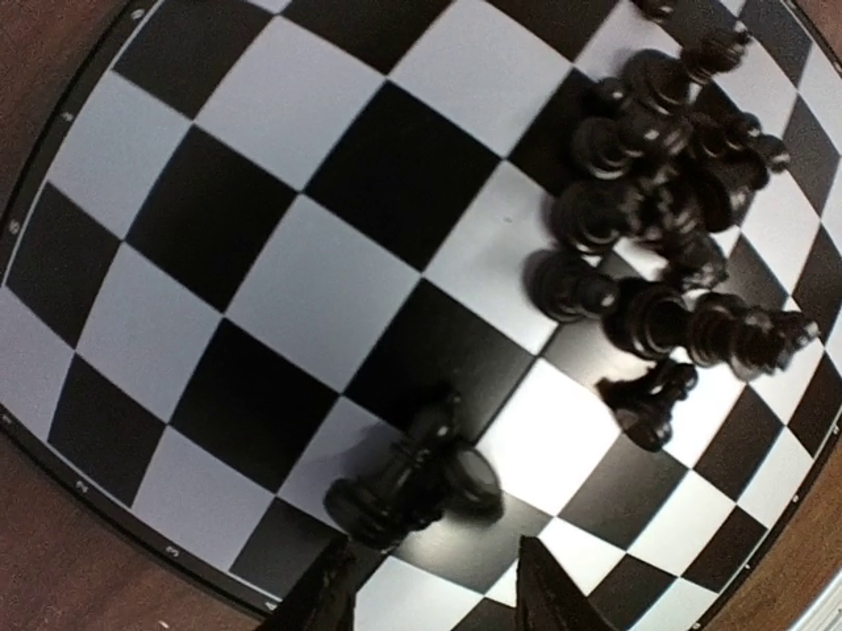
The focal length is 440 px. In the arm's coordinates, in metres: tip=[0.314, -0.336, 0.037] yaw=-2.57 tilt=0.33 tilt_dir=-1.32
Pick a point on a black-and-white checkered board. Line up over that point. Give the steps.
Black-and-white checkered board: at (279, 235)
Going straight down, the gripper lands at: (433, 532)
Offset right in the image ≈ -0.034 m
Offset up in the image ≈ 0.072 m
Image right, in the arm's axes = (cos(yaw), sin(yaw)) = (cos(-2.57), sin(-2.57)) = (-0.841, -0.541)
Image up, in the arm's axes = (-sin(yaw), cos(yaw)) = (0.541, -0.841)
Move = offset right × image right + offset up × image up = -0.034 × (-0.841, -0.541) + 0.072 × (0.541, -0.841) = (0.068, -0.042) m
Goal = tip + move = (0.314, -0.336) + (0.068, -0.042) = (0.382, -0.378) m
Length of the move = √(0.068² + (-0.042)²) = 0.080 m
Lined up before moving (within 0.02 m)? 0.080 ≥ 0.02, so no
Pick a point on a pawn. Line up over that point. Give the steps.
Pawn: at (586, 295)
Going straight down, the gripper lands at: (433, 532)
Offset right in the image ≈ 0.025 m
Offset up in the image ≈ 0.060 m
Image right, in the arm's axes = (cos(yaw), sin(yaw)) = (cos(-2.57), sin(-2.57)) = (-0.841, -0.541)
Image up, in the arm's axes = (-sin(yaw), cos(yaw)) = (0.541, -0.841)
Move = offset right × image right + offset up × image up = 0.025 × (-0.841, -0.541) + 0.060 × (0.541, -0.841) = (0.011, -0.064) m
Goal = tip + move = (0.314, -0.336) + (0.011, -0.064) = (0.325, -0.400) m
Length of the move = √(0.011² + (-0.064)²) = 0.065 m
Lined up before moving (within 0.02 m)? 0.065 ≥ 0.02, so no
